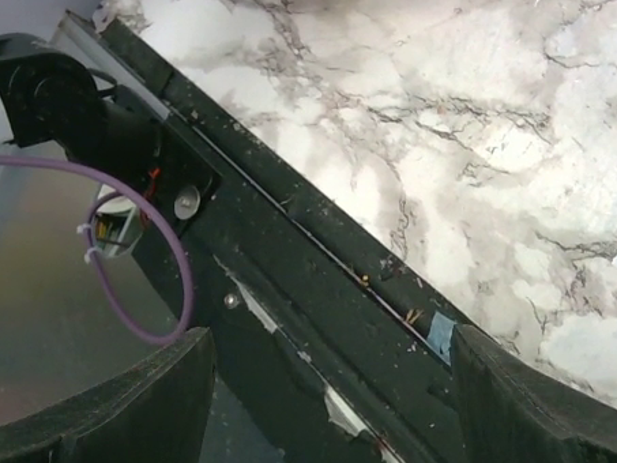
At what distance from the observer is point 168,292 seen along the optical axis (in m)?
0.459

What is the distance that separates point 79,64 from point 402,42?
0.780 feet

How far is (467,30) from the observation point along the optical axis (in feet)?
1.126

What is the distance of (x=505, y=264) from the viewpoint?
293 millimetres

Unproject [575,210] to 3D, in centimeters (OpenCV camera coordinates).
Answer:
(14.3, -1.2, 27.7)

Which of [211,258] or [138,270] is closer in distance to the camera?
[211,258]

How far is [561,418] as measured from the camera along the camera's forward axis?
0.250ft

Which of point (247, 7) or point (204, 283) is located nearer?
point (204, 283)

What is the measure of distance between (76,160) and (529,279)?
1.154 feet

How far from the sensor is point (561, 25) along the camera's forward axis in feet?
1.004

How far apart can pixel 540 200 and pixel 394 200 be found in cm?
9.3

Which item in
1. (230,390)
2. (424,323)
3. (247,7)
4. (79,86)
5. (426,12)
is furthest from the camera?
(247,7)

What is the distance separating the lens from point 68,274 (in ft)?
1.842

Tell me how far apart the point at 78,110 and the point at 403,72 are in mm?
243

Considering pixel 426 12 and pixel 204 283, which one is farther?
pixel 204 283

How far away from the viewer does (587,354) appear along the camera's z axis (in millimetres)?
257

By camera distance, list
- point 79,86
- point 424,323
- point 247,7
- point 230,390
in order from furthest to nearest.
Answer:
point 247,7
point 79,86
point 230,390
point 424,323

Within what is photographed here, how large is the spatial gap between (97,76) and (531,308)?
1.674 feet

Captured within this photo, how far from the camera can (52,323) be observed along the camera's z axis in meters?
0.561

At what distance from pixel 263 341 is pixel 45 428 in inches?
11.98

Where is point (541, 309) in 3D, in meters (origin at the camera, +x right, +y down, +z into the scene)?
(0.125, 0.042, 0.276)

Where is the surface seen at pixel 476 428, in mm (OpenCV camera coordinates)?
(36, 43, 110)

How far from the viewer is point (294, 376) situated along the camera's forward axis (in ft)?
1.182
